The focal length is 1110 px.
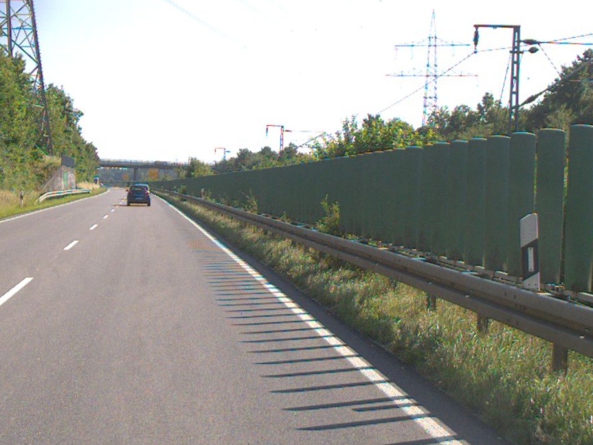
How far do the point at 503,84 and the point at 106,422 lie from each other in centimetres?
3411

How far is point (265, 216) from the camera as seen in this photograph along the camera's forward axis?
101 ft

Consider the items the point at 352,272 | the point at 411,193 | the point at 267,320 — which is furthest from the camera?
the point at 352,272

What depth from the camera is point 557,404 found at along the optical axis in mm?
7566

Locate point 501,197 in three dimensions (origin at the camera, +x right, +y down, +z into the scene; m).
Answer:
(1.90, -0.23, 10.58)

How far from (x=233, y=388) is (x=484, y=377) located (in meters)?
1.90

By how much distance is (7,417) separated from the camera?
7.27 meters

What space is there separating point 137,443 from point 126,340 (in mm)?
4488

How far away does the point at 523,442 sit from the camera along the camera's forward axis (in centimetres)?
716

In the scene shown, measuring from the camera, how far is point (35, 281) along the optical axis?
1720cm

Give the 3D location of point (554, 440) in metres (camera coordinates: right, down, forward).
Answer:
(1.53, 1.23, 6.85)

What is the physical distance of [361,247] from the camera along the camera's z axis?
1533 cm

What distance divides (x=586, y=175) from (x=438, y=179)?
3.97 meters

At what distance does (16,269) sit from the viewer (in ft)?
64.2

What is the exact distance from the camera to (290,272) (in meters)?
19.9

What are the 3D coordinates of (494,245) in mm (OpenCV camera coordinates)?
(1831, 203, 10581)

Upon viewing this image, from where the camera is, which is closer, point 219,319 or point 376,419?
point 376,419

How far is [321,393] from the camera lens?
8.45 m

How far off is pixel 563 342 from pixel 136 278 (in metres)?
11.2

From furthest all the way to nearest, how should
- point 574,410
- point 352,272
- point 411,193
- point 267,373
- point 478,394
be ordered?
point 352,272 → point 411,193 → point 267,373 → point 478,394 → point 574,410

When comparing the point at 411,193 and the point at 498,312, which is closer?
the point at 498,312

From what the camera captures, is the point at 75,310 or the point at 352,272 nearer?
the point at 75,310

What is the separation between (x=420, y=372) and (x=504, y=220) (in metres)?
1.87
